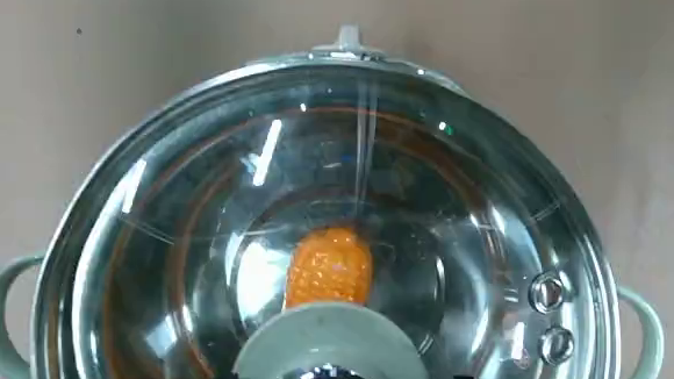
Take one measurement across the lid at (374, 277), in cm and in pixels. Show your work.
Actual size: about 22.6 cm
Edges: (63, 219), (613, 323)
Size in pixels = sqrt((613 - 63)^2 + (323 - 219)^2) = 560 px
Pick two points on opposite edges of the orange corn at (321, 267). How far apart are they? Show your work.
Actual size: about 3.8 cm
Edges: (289, 269), (371, 264)
Size in pixels = sqrt((371 - 289)^2 + (269 - 264)^2) = 82 px
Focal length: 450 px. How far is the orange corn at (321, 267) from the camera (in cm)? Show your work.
Distance = focal length * actual size / size in pixels = 450 * 3.8 / 82 = 20.9 cm
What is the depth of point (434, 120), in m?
0.183
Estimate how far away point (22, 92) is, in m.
0.294
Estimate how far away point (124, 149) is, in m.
0.173
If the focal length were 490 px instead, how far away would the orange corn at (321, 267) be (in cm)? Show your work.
Distance = focal length * actual size / size in pixels = 490 * 3.8 / 82 = 22.7 cm
